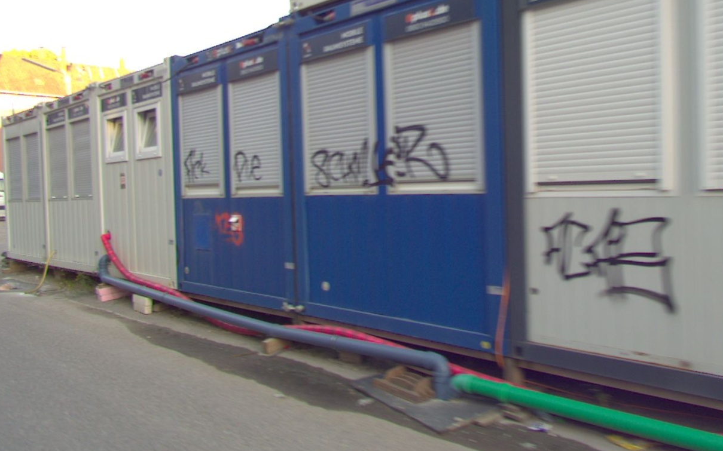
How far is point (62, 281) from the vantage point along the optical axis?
11135mm

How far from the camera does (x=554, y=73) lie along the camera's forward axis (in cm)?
364

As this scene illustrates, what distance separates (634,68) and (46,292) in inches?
391

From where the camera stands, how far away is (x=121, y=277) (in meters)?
8.84

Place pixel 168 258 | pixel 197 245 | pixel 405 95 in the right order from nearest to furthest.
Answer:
pixel 405 95 → pixel 197 245 → pixel 168 258

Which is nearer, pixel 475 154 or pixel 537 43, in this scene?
pixel 537 43

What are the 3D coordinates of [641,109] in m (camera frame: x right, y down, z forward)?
(1.61, -0.65, 3.24)

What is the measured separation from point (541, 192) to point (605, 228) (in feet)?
1.63

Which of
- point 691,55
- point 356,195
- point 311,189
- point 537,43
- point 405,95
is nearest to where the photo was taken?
point 691,55

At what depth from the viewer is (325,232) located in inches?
217

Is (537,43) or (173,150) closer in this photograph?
(537,43)

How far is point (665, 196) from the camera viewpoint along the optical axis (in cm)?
320

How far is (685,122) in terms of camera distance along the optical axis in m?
3.09

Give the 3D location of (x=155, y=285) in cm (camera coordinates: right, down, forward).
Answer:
(-256, 72, 796)

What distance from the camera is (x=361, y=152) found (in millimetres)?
5025

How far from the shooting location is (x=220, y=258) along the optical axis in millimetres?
6861

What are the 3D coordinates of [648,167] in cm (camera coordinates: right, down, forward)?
(165, -32, 325)

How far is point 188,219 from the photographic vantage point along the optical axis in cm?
730

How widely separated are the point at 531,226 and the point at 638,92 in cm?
108

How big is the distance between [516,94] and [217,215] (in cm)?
400

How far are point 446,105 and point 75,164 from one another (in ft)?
25.3

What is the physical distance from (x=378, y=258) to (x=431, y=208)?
71 centimetres

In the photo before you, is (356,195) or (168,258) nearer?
(356,195)
